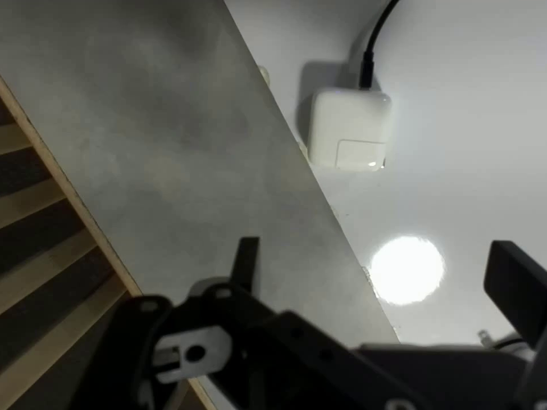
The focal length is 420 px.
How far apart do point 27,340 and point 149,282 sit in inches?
5.54

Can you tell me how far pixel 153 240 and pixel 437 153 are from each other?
0.676ft

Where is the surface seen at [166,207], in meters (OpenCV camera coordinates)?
(-0.075, 0.002, 0.300)

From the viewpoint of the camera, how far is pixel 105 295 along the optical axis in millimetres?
447

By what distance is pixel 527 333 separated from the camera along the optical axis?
0.13 m

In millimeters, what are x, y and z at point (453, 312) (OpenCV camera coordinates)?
(131, 78, 296)

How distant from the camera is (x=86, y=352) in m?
0.41

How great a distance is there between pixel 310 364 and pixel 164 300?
0.158ft

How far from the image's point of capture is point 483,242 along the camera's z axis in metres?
0.28

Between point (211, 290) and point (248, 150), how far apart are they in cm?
17.4

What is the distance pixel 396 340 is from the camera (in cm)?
31.1

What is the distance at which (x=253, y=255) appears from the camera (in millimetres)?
139

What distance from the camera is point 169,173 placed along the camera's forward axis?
29.1 cm

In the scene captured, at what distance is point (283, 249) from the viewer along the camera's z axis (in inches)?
11.88

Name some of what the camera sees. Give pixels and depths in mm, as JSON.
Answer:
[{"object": "charger", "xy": [350, 130], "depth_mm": 231}]

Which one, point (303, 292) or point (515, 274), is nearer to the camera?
point (515, 274)

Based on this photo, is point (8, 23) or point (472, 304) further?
point (472, 304)

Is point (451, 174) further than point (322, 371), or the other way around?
point (451, 174)
